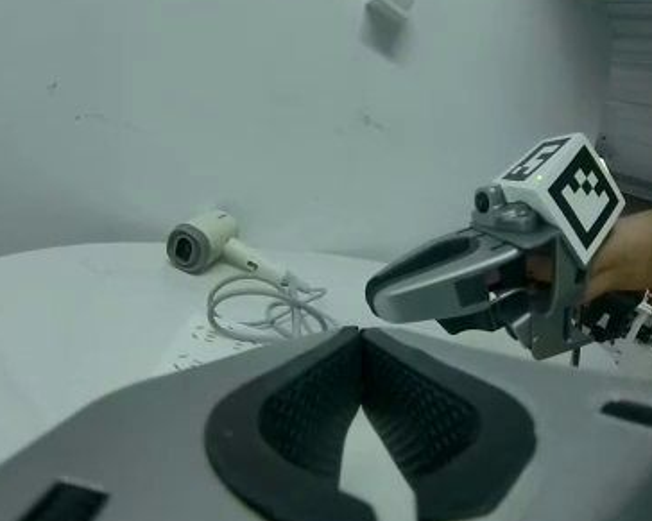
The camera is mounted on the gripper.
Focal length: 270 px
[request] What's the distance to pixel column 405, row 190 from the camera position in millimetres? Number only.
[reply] 651
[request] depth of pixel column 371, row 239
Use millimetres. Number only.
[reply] 673
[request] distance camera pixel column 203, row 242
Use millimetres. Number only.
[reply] 381
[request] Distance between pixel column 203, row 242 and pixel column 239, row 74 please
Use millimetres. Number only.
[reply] 284
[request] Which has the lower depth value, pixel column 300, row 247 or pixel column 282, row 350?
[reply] pixel column 282, row 350
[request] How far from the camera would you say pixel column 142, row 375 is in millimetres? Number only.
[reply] 229
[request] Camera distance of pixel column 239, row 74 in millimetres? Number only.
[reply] 380
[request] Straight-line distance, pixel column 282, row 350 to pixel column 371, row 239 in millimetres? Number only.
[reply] 595
